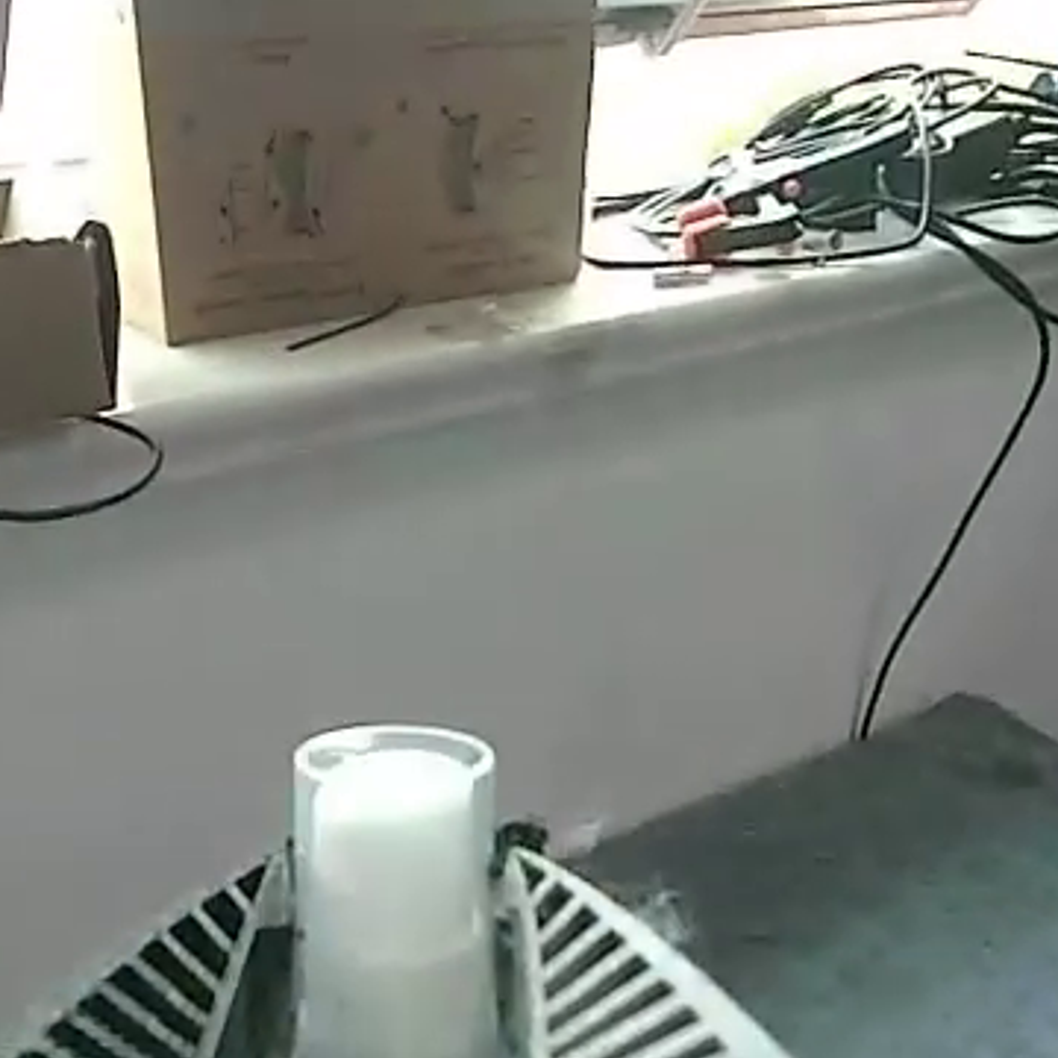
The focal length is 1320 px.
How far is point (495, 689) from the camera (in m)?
0.57
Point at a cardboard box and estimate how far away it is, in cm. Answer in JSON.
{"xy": [318, 151], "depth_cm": 46.9}
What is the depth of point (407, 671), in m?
0.54
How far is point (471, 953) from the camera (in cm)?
13.0
